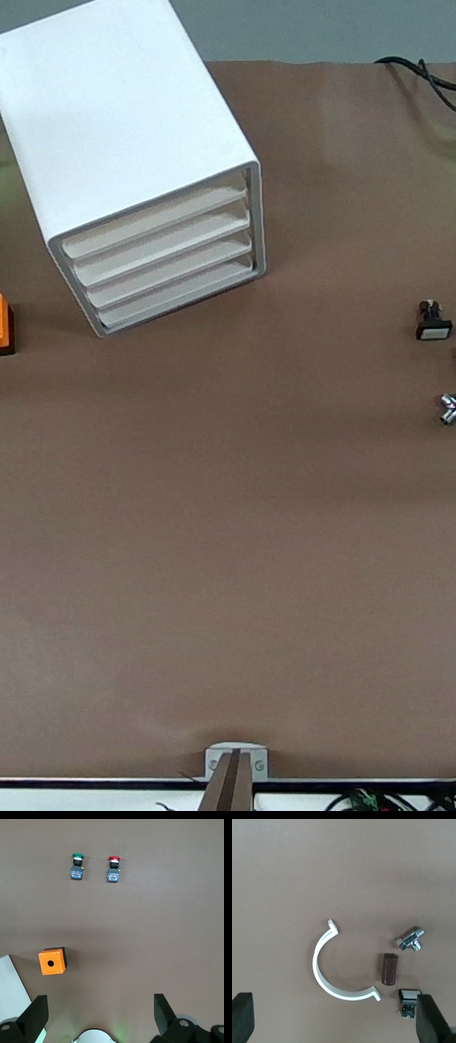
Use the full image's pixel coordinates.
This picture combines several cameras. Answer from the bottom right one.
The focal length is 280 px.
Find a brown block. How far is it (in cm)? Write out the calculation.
Location: (390, 968)
Edge pixels: (387, 985), (391, 954)
Apparent span = √((391 - 387)² + (985 - 954)²) = 31 px
Actual span ≈ 6.7 cm
Depth = focal length × actual span / apparent span = 280 × 6.7 / 31 = 60.5 cm
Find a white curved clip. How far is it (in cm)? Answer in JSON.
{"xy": [325, 984], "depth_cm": 58.1}
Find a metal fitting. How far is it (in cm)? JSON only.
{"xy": [411, 939], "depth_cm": 56.0}
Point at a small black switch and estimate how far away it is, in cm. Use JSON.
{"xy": [407, 1000], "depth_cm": 57.8}
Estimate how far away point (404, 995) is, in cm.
58.5
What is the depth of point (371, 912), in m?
0.565
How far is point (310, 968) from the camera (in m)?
0.586
